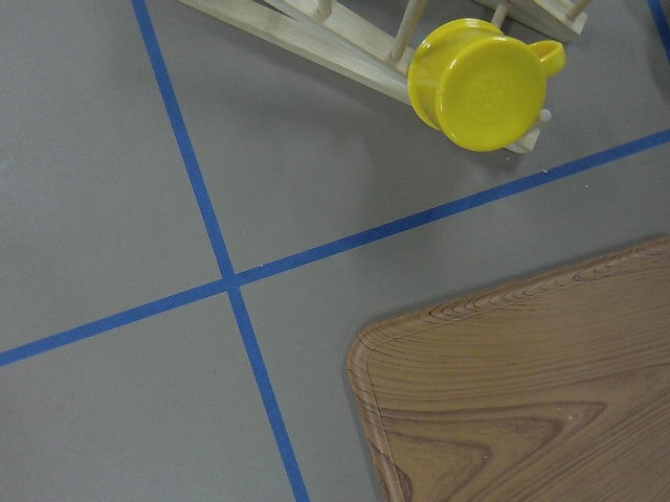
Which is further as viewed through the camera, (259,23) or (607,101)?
(607,101)

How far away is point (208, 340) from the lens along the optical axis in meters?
0.376

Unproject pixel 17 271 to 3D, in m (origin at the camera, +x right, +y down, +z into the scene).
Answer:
(-0.244, 0.014, 0.372)

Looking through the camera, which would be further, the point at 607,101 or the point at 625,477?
the point at 607,101

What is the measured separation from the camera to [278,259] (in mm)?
380

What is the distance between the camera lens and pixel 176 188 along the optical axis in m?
0.379

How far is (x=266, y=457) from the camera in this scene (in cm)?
37.5

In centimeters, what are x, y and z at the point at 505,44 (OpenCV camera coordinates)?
(9.7, -11.9, 27.6)

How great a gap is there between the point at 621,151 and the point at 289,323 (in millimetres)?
302

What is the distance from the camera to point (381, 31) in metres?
0.337

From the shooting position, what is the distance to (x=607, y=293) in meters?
0.374

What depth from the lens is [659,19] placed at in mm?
399

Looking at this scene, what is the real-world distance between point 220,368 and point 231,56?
9.63 inches

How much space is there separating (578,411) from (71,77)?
0.469 meters

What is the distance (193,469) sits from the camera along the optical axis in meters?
0.373

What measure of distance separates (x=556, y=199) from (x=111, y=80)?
36.4cm

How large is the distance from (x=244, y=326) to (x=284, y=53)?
0.218 meters

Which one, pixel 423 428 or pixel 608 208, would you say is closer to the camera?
pixel 423 428

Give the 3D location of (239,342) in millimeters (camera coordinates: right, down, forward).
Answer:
(-74, 69, 377)

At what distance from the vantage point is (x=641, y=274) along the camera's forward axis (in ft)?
1.231

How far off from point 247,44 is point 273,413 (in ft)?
0.954
